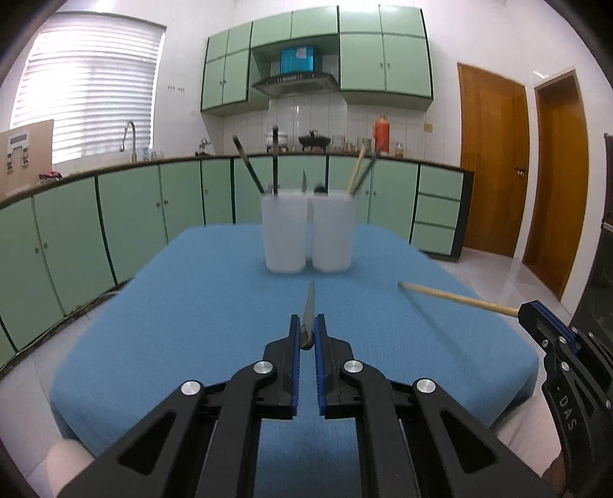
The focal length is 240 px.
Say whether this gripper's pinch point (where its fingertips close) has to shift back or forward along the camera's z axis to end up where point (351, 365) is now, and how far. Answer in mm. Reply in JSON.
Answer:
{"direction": "back", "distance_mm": 56}

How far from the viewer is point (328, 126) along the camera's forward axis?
2.115 m

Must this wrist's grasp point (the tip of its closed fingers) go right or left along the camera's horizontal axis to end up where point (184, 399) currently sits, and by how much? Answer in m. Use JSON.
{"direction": "left", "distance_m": 0.037}

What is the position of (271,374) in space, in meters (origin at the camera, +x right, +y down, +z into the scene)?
(-0.012, 0.039, 0.073)

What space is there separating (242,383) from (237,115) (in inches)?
118.88

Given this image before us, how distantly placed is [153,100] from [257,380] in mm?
2469

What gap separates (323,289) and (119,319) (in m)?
0.290

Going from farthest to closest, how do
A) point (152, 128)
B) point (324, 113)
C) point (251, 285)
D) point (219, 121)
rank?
point (219, 121)
point (324, 113)
point (152, 128)
point (251, 285)

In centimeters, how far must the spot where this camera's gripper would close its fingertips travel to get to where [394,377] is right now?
11.9

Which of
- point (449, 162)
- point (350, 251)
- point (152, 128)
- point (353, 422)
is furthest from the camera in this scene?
point (449, 162)

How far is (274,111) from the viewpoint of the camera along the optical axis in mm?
2210

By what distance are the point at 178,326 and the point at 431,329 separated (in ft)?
0.980

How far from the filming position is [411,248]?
50.0cm

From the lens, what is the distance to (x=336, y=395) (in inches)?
2.58

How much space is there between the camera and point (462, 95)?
59.39 inches

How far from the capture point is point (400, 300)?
0.303m

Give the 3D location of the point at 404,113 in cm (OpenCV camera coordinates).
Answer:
(93.9, -144.5, 181.9)

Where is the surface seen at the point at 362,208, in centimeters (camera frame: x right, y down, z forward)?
(44.1, -42.1, 181.8)

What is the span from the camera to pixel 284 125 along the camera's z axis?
2.245 meters

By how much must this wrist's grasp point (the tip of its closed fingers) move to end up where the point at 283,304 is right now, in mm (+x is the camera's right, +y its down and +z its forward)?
(-30, 19, 161)

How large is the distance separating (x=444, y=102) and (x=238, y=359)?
259.1 centimetres

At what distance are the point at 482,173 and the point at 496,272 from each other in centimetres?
100.1

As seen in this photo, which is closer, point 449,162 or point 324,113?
point 449,162

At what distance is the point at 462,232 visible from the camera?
5.220 feet

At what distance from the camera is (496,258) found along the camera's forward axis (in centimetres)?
187.0

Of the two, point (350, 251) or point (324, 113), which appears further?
point (324, 113)

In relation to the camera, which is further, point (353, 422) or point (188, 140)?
point (188, 140)
